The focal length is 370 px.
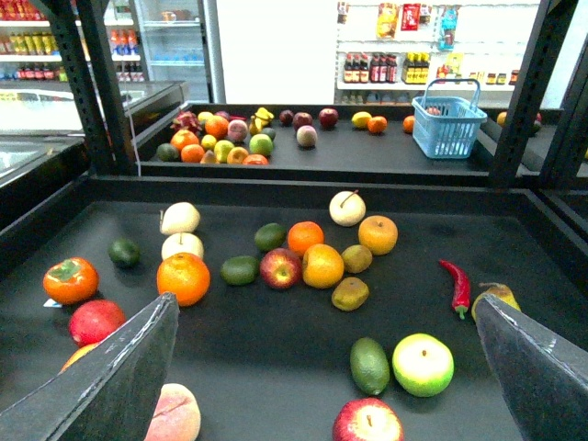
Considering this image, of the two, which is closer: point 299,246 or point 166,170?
point 299,246

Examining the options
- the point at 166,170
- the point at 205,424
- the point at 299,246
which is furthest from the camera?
the point at 166,170

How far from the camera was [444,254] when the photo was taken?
31.97 inches

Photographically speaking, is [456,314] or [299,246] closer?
[456,314]

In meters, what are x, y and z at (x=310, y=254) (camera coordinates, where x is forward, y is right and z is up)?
(0.714, 0.032, -0.056)

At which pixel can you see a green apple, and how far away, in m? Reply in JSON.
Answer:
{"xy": [423, 365], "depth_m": 0.503}

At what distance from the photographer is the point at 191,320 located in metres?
0.66

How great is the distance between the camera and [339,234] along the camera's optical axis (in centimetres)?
88.2

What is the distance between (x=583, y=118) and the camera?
3.008ft

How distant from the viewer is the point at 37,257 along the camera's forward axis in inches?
32.24

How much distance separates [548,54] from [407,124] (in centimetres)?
82.2

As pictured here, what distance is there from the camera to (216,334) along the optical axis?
2.050ft

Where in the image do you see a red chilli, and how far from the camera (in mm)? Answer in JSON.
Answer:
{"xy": [457, 286], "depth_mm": 699}

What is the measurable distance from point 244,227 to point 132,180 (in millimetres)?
354

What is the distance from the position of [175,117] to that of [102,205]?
78.7 cm

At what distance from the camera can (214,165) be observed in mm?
1078

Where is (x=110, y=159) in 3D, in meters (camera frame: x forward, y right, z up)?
(1.038, -0.522, 0.188)

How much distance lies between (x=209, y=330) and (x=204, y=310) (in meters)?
0.05

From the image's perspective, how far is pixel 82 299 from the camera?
0.68m
